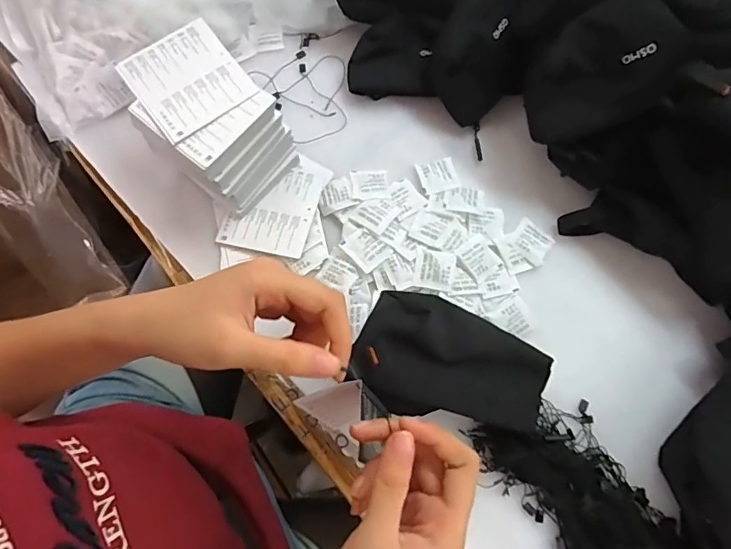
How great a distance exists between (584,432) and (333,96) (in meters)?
0.43

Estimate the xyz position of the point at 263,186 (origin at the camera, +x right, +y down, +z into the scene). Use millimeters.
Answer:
(-105, -90, 494)

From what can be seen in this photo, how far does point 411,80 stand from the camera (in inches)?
21.20

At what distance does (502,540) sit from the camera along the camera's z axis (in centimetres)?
41.9

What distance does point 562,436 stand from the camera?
1.428 feet

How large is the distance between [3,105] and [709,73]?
2.974 feet

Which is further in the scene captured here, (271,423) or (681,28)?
(271,423)

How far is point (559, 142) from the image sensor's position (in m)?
0.46

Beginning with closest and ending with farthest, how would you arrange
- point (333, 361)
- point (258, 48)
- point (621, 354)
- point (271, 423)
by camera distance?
point (333, 361) < point (621, 354) < point (258, 48) < point (271, 423)

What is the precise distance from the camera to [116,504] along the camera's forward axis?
265 millimetres

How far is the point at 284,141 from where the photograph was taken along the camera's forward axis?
48.8cm

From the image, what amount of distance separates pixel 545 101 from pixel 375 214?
0.626 feet

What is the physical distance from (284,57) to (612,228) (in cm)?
40.5

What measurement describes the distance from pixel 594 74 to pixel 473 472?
0.36 m

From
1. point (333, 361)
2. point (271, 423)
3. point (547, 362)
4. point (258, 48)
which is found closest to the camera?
point (333, 361)

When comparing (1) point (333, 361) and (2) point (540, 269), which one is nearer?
(1) point (333, 361)

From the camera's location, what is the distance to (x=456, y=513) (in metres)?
0.26

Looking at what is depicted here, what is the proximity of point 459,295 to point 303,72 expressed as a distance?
0.31 metres

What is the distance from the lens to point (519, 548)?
0.42m

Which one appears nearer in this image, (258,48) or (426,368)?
(426,368)

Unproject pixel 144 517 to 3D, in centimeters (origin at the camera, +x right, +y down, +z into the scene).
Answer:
(-12.6, 13.8, 27.6)

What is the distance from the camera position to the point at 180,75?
44.9 centimetres

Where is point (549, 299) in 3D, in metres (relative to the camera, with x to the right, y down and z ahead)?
(0.186, 0.026, 0.487)
